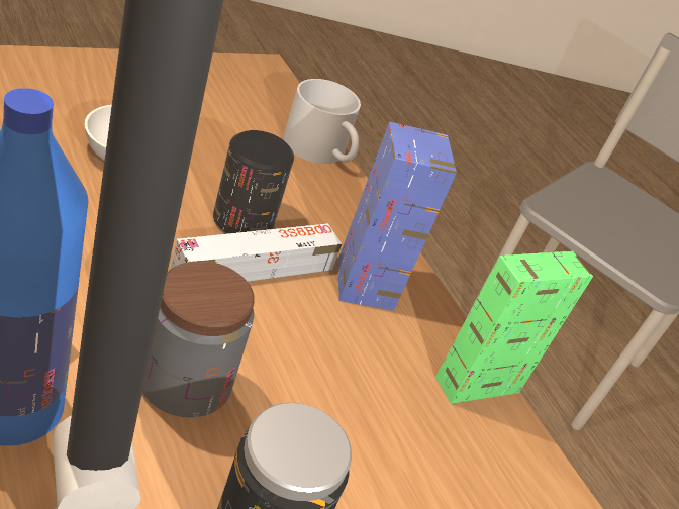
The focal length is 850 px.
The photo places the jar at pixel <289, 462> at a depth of 59.2 centimeters.
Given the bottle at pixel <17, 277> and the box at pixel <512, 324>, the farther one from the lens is the box.
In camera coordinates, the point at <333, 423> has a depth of 62.9 centimeters.
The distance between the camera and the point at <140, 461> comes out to 73.2 centimeters.
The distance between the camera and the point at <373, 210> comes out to 88.1 centimeters.
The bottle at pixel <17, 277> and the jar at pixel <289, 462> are 22.8 centimeters apart.
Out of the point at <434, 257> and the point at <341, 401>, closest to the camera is the point at <341, 401>.
